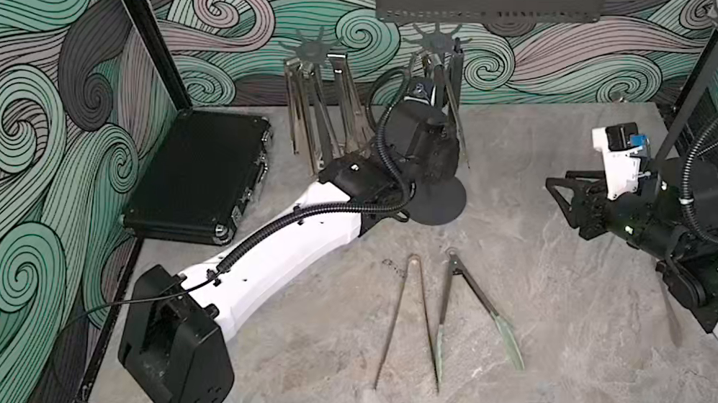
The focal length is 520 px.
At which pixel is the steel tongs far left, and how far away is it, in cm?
(299, 70), 73.2 cm
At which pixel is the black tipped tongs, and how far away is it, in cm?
(456, 57), 78.2 cm
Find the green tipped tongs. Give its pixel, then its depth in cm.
(454, 264), 96.4 cm
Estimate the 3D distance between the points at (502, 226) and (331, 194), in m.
0.549
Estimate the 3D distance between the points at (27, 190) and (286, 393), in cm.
49.7
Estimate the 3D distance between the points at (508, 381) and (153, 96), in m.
0.925
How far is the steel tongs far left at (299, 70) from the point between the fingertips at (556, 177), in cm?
39.3
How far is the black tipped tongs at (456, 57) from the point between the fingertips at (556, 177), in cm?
22.8
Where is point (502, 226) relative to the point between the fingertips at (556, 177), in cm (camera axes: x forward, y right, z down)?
27.7, -2.9, 11.0
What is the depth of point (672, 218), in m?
0.569
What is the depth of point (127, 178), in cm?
104.1
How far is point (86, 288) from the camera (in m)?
0.912
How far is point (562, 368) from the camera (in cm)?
85.8
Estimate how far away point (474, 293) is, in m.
0.933
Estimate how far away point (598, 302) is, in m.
0.930
